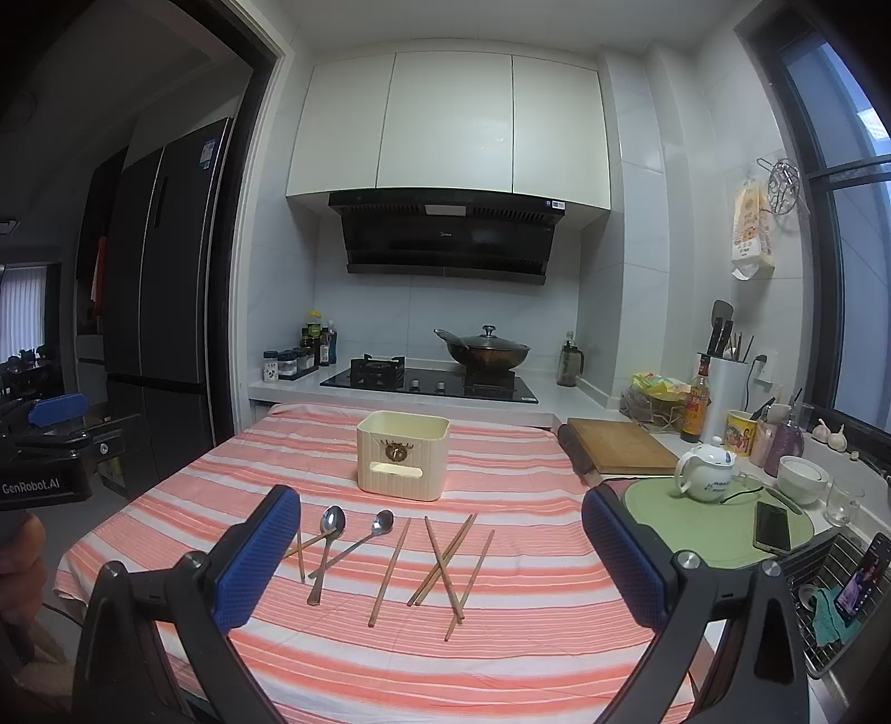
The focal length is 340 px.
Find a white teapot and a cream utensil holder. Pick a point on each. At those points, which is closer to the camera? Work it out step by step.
White teapot: at (703, 473), depth ≈ 43.3 cm
Cream utensil holder: at (404, 451), depth ≈ 58.9 cm
Comparison: 43.3 < 58.9
Closer to the camera: white teapot
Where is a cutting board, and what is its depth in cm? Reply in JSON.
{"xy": [620, 448], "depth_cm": 68.0}
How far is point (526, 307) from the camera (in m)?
1.527
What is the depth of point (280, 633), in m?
0.275
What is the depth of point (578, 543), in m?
0.480
